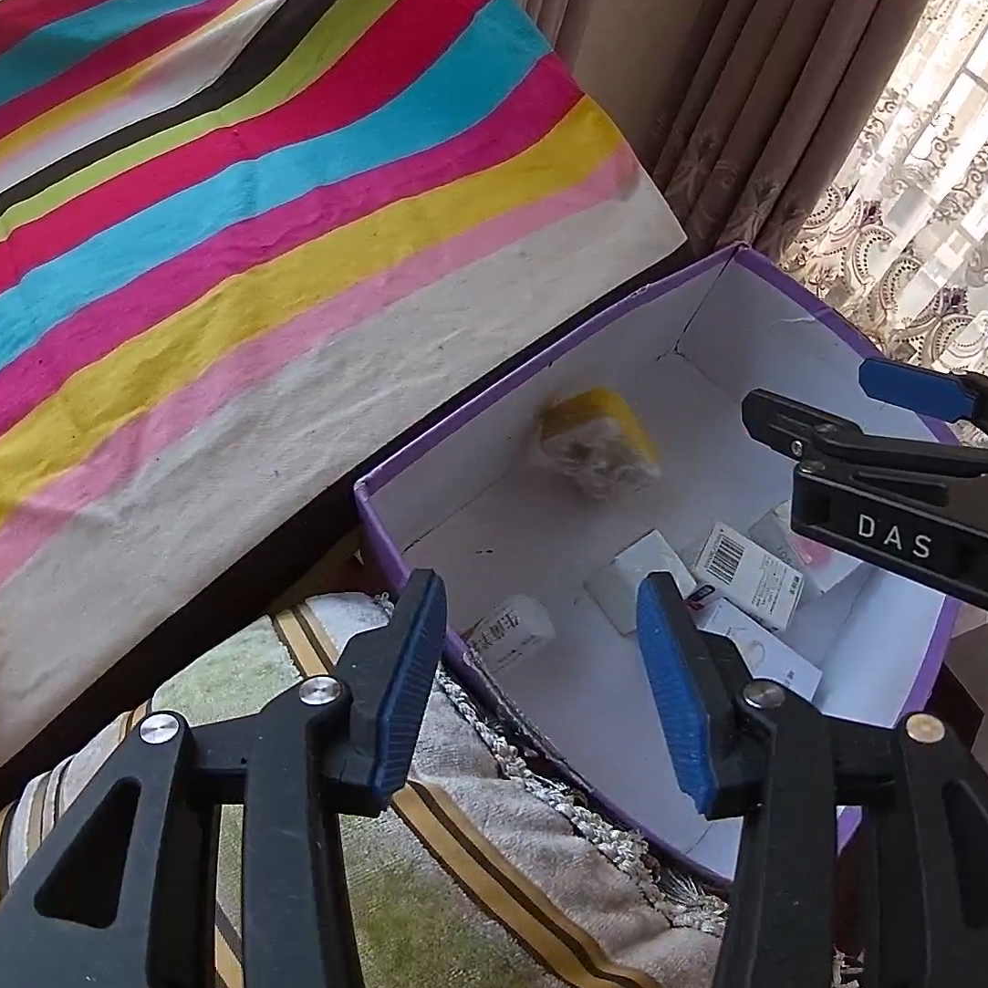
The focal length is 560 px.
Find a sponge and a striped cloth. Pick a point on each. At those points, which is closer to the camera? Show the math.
Sponge: pixel (598, 445), depth ≈ 30.4 cm
Striped cloth: pixel (182, 217), depth ≈ 26.1 cm
Depths: 26.1 < 30.4
Answer: striped cloth
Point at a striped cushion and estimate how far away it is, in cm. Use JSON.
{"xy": [364, 882], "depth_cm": 9.2}
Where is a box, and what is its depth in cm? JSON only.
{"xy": [401, 482], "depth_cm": 22.4}
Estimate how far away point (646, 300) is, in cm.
29.9
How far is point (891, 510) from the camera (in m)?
0.114
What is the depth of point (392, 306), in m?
0.255
